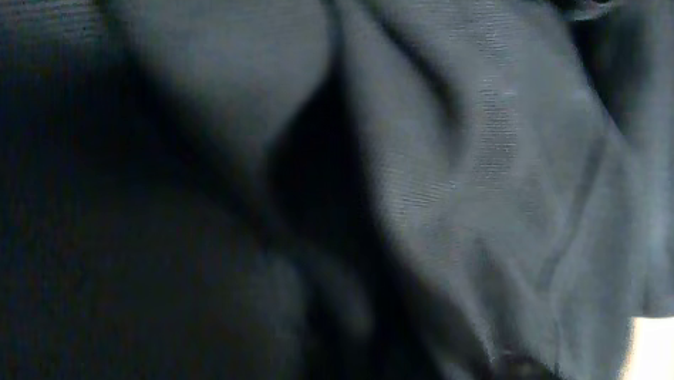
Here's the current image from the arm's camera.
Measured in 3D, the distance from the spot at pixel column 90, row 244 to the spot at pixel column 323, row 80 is 6 cm.
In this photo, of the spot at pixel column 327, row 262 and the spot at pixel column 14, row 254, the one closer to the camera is the spot at pixel column 14, row 254.
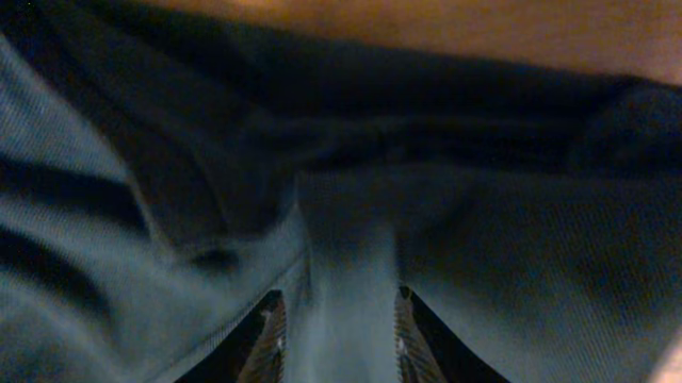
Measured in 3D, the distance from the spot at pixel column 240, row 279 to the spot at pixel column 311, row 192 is 4 cm.
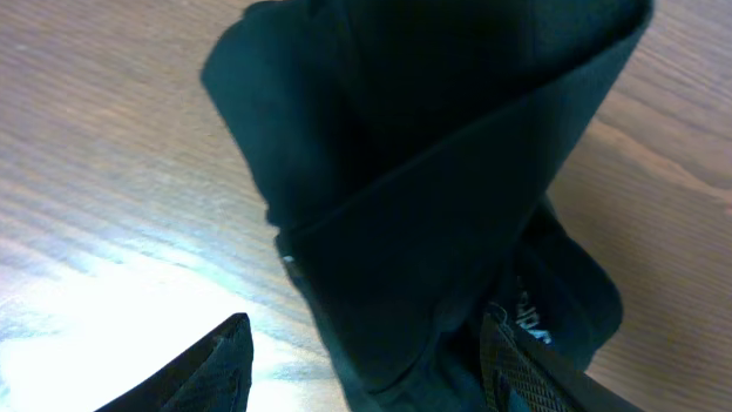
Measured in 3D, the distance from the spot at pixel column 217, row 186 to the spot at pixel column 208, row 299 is 6 cm.
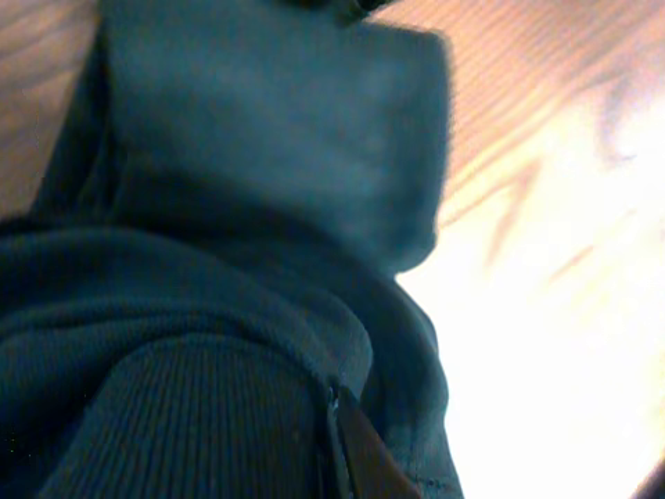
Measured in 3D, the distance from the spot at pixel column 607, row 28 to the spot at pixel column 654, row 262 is 15 cm.
